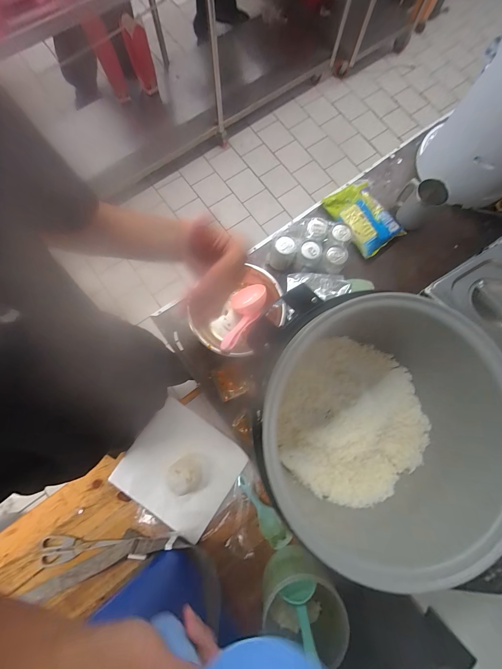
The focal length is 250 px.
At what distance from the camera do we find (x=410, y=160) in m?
0.767

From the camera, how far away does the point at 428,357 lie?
459 mm

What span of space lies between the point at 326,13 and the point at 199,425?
8.597ft

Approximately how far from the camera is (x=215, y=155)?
1537mm

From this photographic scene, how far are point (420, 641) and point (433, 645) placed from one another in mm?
19

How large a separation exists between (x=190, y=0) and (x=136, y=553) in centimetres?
297.9

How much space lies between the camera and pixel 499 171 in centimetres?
61.3

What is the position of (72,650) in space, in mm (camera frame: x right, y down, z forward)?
(-154, 271, 214)

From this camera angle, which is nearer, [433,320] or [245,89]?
[433,320]

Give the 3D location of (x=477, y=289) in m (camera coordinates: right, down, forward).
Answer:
(0.404, -0.080, 0.444)

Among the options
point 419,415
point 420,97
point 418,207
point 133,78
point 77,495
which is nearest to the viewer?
point 419,415

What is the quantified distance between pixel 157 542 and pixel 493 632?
623 mm

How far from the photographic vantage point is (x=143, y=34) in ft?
4.023

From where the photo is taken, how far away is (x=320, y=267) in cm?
64.4

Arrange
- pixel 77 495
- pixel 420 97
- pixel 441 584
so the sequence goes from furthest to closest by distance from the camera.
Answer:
pixel 420 97 → pixel 77 495 → pixel 441 584

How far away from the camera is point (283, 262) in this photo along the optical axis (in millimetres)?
674

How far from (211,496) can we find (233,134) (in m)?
1.977

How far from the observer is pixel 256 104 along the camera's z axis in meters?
1.574

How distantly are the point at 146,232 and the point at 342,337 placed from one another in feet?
1.370

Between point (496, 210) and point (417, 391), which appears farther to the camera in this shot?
point (496, 210)

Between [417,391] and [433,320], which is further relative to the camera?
[417,391]

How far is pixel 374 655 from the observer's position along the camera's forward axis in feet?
1.444

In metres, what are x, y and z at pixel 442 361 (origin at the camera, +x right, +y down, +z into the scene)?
(0.338, 0.047, 0.440)
